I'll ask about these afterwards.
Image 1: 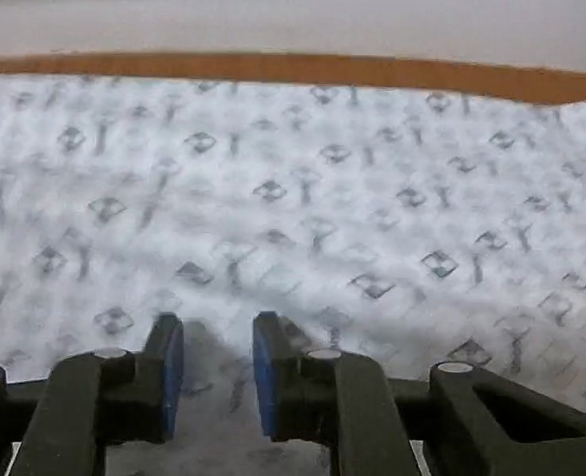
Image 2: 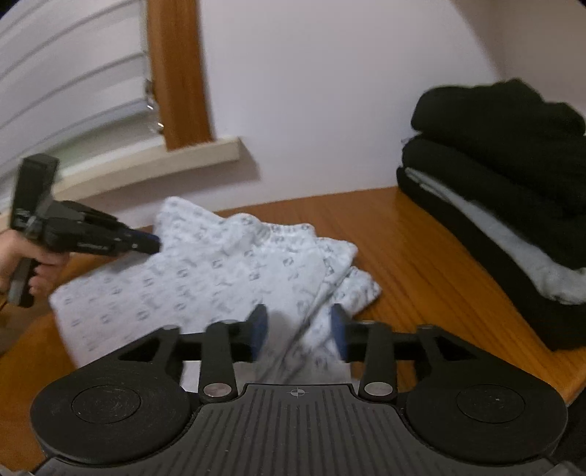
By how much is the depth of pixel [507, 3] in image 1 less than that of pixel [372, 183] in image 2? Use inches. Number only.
7
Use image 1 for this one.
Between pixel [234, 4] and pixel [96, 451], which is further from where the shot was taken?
pixel [234, 4]
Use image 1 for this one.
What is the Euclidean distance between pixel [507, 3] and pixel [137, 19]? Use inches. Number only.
7
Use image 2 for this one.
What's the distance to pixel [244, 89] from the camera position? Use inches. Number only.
13
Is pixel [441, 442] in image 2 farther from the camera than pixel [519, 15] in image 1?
No
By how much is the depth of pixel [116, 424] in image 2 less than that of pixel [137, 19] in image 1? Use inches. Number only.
9
